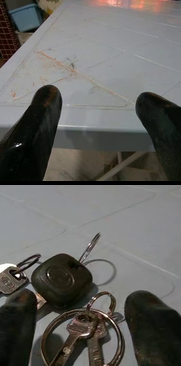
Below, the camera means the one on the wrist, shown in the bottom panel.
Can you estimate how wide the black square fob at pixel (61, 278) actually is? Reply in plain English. For the black square fob at pixel (61, 278), the width is 32 millimetres.
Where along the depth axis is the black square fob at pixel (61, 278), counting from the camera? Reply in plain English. In this image, the depth of the black square fob at pixel (61, 278) is roughly 126 millimetres.
